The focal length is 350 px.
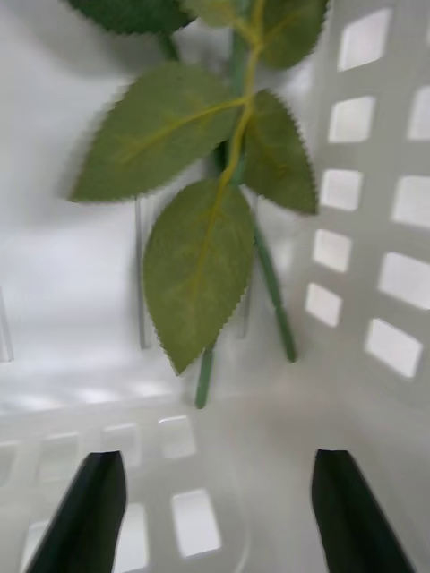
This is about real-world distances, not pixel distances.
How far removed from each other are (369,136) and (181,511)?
6.05 inches

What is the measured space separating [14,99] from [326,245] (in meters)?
0.129

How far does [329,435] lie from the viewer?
14.5cm

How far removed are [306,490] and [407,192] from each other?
0.116m

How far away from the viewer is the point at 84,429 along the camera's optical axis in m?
0.163

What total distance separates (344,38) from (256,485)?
175mm

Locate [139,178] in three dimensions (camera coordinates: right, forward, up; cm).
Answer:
(-2.4, 11.8, 3.7)

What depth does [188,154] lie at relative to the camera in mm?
123

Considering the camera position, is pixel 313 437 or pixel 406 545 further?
pixel 313 437

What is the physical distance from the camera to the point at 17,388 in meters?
0.156

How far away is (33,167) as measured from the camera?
0.127 m

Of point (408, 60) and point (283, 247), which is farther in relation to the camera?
point (283, 247)

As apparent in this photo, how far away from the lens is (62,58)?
117 mm

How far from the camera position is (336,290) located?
14.8 centimetres

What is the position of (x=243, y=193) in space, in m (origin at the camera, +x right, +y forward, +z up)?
(0.013, 0.142, 0.038)

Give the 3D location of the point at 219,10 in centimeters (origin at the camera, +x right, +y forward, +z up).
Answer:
(0.3, 10.5, 8.4)

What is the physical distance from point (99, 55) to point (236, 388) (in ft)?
0.491

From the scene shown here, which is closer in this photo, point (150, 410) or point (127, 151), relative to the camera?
point (127, 151)

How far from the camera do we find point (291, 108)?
0.470ft

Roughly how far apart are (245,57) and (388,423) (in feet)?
0.452

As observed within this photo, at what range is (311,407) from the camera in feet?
0.515
